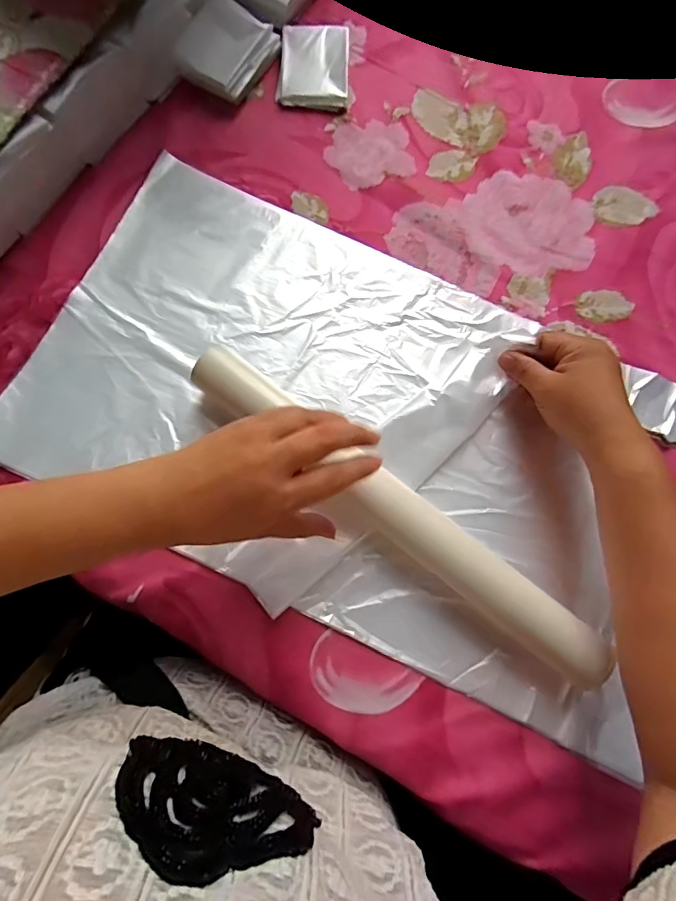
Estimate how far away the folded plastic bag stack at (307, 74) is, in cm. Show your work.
Edge pixels: (312, 25), (312, 110)
Physical size ≈ 8.4 cm
Size in the image = 110 − 25 = 85 px
Focal length ≈ 440 px
Depth = focal length × physical size / size in the image = 440 × 8.4 / 85 = 43.5 cm
